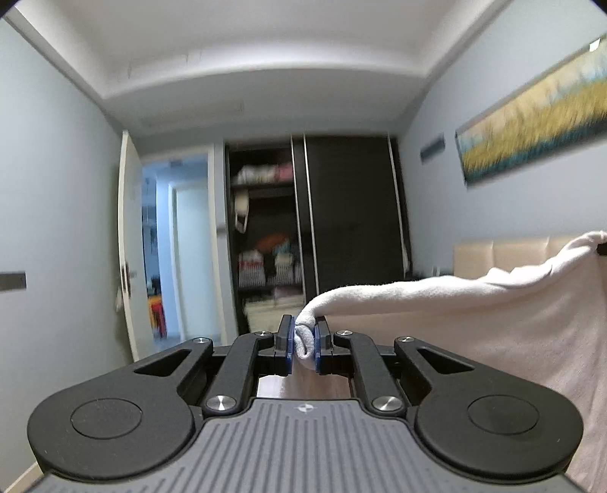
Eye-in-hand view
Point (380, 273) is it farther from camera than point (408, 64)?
Yes
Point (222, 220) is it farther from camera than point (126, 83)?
Yes
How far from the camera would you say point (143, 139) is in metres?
2.47 m
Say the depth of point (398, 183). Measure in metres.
2.74 m
